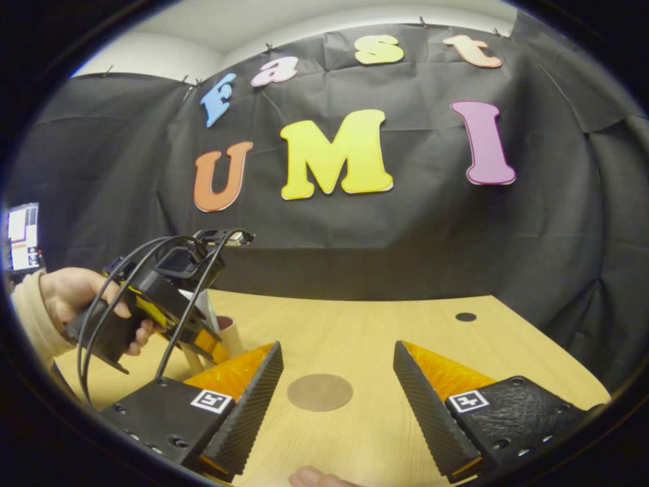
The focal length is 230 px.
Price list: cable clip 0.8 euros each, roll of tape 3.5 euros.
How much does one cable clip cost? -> 0.8 euros
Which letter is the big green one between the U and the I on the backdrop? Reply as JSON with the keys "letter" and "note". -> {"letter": "M", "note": "The letter between the U and the I is yellow, not green."}
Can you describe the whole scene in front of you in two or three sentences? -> My two gripper jaws are open over a light wooden table with a round brown disc lying on it. On the left, a person's hand holds a black and yellow device with black cables. Behind the table hangs a black cloth decorated with colourful letters.
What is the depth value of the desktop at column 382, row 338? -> 424 mm.
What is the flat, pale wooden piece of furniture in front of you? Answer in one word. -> Table
